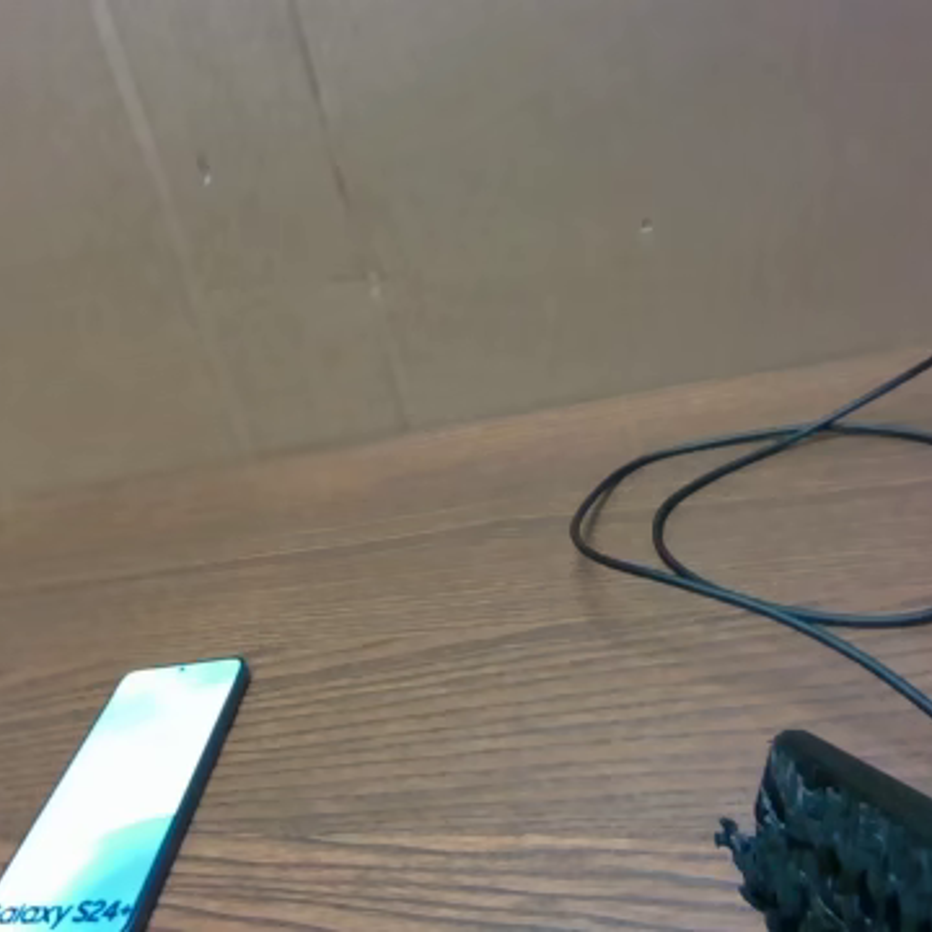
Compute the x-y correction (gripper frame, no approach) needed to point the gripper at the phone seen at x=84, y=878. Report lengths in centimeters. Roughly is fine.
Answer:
Left by 11 centimeters and down by 22 centimeters.
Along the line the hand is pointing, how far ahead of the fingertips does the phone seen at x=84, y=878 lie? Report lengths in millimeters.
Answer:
Approximately 160 millimeters.
